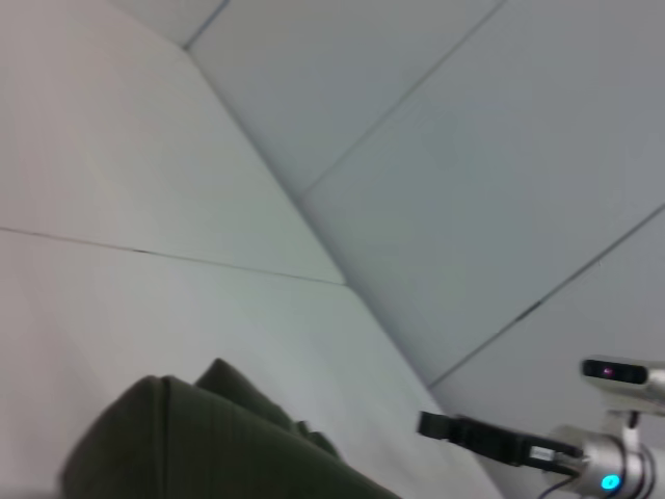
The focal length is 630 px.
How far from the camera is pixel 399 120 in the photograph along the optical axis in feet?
3.430

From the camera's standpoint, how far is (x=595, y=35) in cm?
92.1

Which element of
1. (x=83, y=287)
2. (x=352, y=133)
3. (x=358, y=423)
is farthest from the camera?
(x=352, y=133)

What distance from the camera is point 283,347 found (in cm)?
66.7

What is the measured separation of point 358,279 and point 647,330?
1.400 feet

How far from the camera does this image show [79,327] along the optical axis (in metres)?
0.445

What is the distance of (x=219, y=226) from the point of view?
0.769 metres

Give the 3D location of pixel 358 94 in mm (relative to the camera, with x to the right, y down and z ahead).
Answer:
(56, -273, 1081)

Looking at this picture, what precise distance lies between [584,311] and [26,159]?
72.9cm

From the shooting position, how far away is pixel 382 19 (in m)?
1.071

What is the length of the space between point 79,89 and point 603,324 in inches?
29.14

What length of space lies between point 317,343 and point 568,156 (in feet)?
1.548

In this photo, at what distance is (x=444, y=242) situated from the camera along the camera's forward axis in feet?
3.261

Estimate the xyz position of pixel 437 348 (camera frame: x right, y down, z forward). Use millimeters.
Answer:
(173, 147, 981)

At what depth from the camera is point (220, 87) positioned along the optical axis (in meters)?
1.199

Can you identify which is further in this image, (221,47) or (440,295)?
(221,47)

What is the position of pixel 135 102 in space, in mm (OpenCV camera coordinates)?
(-250, -200, 840)

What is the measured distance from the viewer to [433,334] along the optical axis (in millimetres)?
986

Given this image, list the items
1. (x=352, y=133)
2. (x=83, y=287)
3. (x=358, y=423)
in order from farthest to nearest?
(x=352, y=133), (x=358, y=423), (x=83, y=287)

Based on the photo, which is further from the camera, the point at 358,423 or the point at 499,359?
the point at 499,359

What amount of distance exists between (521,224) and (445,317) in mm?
181

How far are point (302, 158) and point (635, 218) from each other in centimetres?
53.8

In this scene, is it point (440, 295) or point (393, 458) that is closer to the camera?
point (393, 458)
